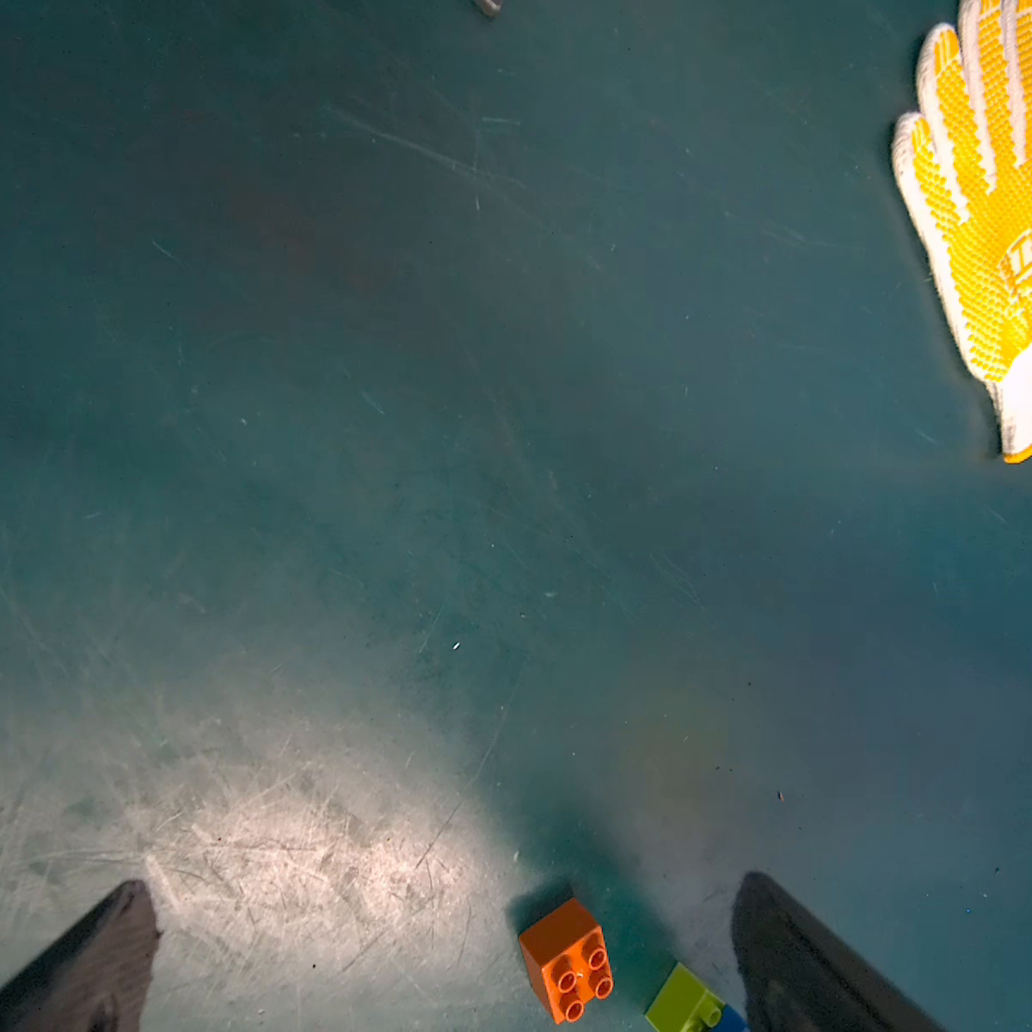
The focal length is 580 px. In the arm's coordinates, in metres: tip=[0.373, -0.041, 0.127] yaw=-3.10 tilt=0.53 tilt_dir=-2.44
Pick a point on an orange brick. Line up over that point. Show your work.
Orange brick: at (565, 951)
Spot straight below the gripper: (305, 650)
Offset right in the image ≈ 0.100 m
Offset up in the image ≈ -0.130 m
Image right, in the arm's axes = (cos(yaw), sin(yaw)) = (cos(-3.10), sin(-3.10)) = (-0.999, -0.042)
Image up, in the arm's axes = (-sin(yaw), cos(yaw)) = (0.042, -0.999)
Move = offset right · image right + offset up · image up = 0.100 · (-0.999, -0.042) + (-0.130) · (0.042, -0.999) = (-0.105, 0.126) m
Target = tip + move = (0.373, -0.041) + (-0.105, 0.126) = (0.268, 0.085) m
Length of the move = √((-0.105)² + 0.126²) = 0.164 m
Lined up to begin with (within 0.02 m)? 0.164 ≥ 0.02, so no
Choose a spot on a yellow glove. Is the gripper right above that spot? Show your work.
Yellow glove: at (989, 174)
Spot straight below the gripper: (305, 650)
Offset right in the image ≈ 0.337 m
Offset up in the image ≈ 0.190 m
Image right, in the arm's axes = (cos(yaw), sin(yaw)) = (cos(-3.10), sin(-3.10)) = (-0.999, -0.042)
Image up, in the arm's axes = (-sin(yaw), cos(yaw)) = (0.042, -0.999)
Move = offset right · image right + offset up · image up = 0.337 · (-0.999, -0.042) + 0.190 · (0.042, -0.999) = (-0.329, -0.204) m
Target = tip + move = (0.373, -0.041) + (-0.329, -0.204) = (0.044, -0.245) m
Length of the move = √((-0.329)² + (-0.204)²) = 0.387 m
Lined up (within 0.02 m)? 0.387 ≥ 0.02, so no
